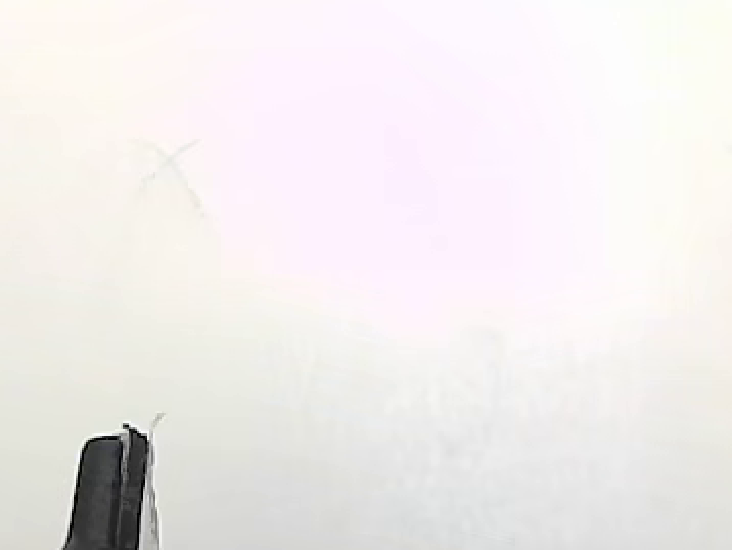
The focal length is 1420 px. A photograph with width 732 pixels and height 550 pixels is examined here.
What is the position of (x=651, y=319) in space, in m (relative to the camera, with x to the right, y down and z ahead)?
(0.047, 0.007, 0.227)

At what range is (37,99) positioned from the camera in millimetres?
229

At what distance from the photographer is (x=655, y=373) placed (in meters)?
0.223

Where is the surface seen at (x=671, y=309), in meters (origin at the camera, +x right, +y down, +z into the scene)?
(0.050, 0.006, 0.228)

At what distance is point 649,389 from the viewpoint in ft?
0.729

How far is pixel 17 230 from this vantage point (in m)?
0.220

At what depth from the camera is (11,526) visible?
0.204m

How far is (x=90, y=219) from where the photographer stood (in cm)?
22.2

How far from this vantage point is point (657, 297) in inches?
8.98

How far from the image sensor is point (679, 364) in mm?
224

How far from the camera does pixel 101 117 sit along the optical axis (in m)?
0.229
